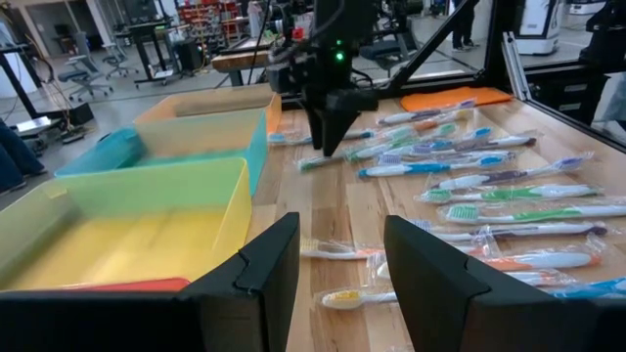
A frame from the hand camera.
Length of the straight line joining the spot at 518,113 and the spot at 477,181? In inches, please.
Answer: 11.3 in
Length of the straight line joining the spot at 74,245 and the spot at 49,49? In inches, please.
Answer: 193.2 in
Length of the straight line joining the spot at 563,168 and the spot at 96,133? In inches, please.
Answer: 135.8 in
